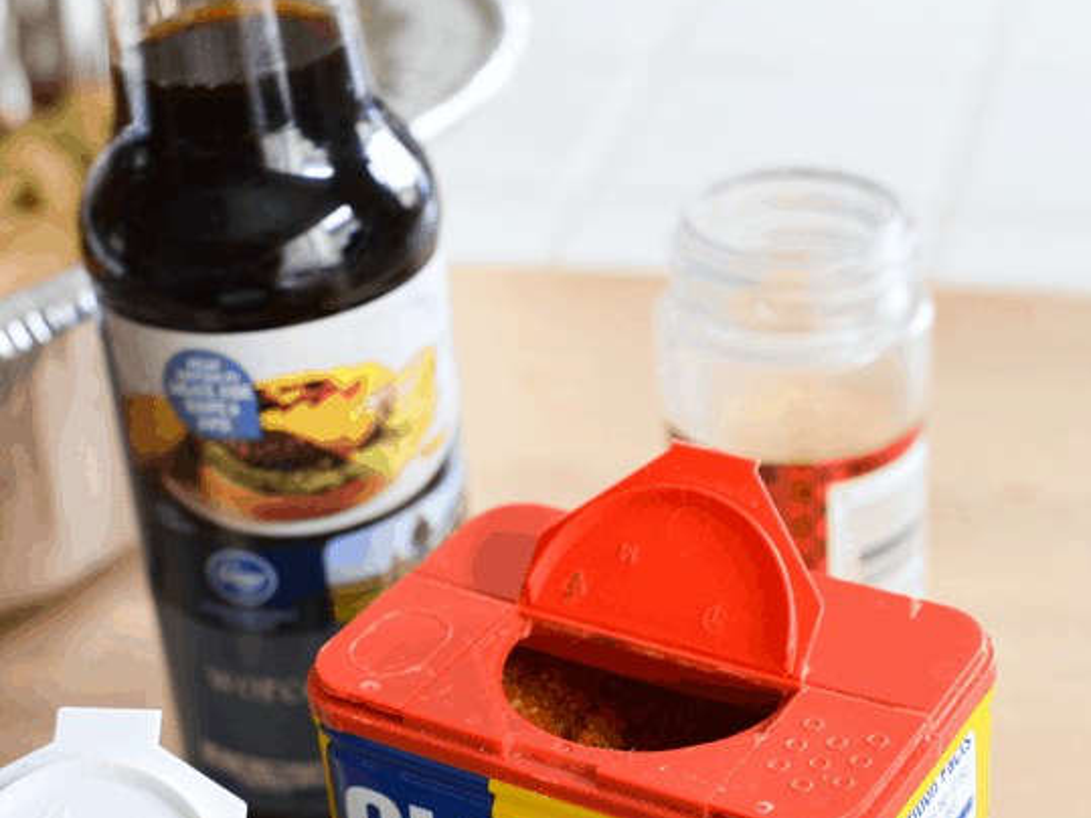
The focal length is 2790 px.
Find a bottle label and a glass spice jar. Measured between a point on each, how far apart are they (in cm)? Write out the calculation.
Bottle label: pixel (284, 509), depth ≈ 46.0 cm
Glass spice jar: pixel (808, 359), depth ≈ 54.1 cm
Offset across the image ≈ 9.9 cm
Depth offset = 54.1 - 46.0 = 8.1 cm
Straight-line distance = √(offset across the image² + depth offset²) = √(9.9² + 8.1²) = 12.8 cm
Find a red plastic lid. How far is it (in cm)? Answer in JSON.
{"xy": [695, 626], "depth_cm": 41.4}
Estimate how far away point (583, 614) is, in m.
0.420
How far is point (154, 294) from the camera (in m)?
0.445
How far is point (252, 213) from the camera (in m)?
0.442
